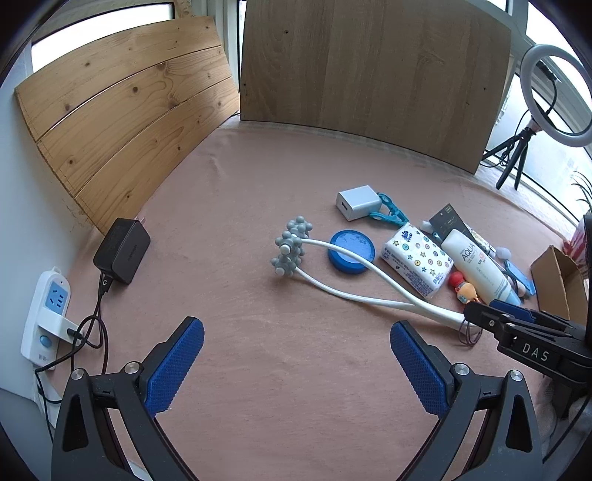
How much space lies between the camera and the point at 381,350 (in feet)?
0.605

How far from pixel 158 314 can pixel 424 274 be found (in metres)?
0.268

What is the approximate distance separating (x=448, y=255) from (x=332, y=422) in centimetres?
20.8

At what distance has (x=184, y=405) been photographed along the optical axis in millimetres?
145

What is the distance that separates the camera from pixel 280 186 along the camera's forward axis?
299 millimetres

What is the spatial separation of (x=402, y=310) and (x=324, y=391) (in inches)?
4.33

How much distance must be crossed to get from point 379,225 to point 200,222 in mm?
219

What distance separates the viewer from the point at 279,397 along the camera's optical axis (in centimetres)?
15.9

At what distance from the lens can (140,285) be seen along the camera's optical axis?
20.5cm

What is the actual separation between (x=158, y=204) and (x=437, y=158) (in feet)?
1.753

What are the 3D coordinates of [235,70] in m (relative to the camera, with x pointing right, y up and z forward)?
(-0.157, 0.466, 0.428)

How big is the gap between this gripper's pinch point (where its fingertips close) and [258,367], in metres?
0.082

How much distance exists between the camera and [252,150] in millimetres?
353

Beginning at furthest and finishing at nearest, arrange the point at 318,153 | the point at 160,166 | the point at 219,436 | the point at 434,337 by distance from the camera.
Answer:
the point at 318,153 > the point at 160,166 > the point at 434,337 > the point at 219,436

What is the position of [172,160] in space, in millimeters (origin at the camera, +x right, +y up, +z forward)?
(-204, 150, 310)

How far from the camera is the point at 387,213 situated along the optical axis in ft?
0.925

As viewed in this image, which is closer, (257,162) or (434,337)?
(434,337)

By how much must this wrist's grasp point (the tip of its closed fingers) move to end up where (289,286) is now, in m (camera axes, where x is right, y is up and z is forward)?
(-0.007, 0.002, 0.087)

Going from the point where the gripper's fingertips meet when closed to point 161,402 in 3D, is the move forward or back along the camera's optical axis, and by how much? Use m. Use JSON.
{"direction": "back", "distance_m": 0.071}

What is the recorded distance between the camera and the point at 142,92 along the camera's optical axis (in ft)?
0.697

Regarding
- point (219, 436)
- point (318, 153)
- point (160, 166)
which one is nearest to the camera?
point (219, 436)

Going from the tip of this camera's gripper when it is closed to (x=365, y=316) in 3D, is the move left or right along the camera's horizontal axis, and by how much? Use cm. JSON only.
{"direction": "right", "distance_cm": 6.5}

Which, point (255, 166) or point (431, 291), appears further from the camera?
point (255, 166)

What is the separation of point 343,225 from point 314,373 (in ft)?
0.550

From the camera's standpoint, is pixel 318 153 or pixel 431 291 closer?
pixel 431 291

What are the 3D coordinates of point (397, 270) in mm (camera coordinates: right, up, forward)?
(108, -19, 226)

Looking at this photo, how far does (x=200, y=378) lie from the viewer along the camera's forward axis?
0.162 m
